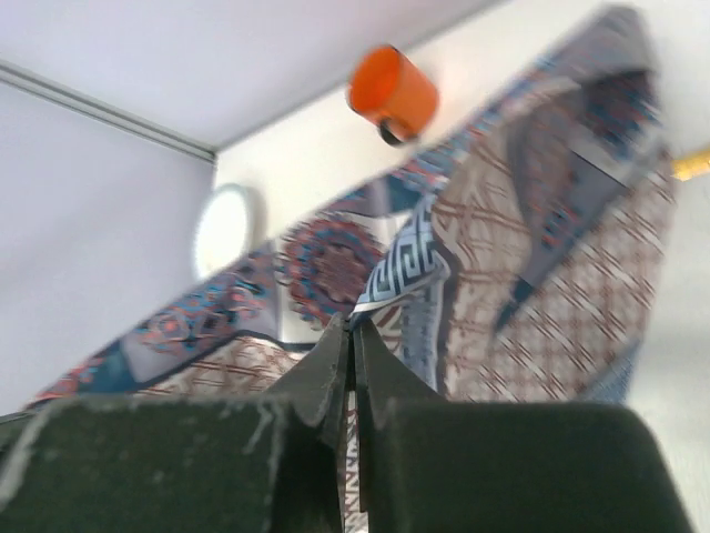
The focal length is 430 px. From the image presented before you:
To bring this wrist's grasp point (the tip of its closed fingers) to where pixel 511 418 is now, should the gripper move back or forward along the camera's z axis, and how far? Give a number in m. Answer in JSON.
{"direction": "back", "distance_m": 0.116}

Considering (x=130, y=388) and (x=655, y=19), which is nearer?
(x=130, y=388)

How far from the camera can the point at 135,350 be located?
0.975 feet

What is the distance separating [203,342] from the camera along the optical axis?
30.2cm

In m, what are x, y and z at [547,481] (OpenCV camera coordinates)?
(0.013, 0.015, 0.030)

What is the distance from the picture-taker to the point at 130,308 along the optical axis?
0.851 meters

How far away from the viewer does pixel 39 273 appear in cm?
74.6

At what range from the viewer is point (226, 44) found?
2.119 feet

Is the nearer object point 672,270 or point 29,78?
point 672,270

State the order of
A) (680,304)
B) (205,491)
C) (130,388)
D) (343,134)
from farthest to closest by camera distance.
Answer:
(343,134)
(680,304)
(130,388)
(205,491)

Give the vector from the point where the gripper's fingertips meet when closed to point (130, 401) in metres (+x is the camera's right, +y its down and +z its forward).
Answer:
(-0.017, -0.007, -0.115)

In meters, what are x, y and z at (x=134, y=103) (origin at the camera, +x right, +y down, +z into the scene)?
(-0.427, -0.319, 0.824)

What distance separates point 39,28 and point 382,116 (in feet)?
1.789

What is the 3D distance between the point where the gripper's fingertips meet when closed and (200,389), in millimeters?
193

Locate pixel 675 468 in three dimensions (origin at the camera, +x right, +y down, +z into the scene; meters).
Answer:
(0.245, 0.152, 0.329)

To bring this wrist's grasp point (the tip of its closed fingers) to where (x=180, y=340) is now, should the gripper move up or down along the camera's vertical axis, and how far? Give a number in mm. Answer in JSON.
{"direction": "down", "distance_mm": 32}

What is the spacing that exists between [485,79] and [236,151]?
1.834ft

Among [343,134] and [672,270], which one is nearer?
[672,270]

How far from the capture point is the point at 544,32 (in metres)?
0.475

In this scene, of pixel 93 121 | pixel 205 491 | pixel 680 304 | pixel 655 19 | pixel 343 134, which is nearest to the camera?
pixel 205 491

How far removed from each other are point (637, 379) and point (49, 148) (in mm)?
948

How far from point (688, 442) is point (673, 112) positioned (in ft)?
0.905

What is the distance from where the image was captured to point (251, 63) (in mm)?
686

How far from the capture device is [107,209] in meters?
0.838

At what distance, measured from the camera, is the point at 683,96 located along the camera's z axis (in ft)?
1.225

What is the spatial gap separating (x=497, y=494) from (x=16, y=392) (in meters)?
0.908

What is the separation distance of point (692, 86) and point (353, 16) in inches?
15.87
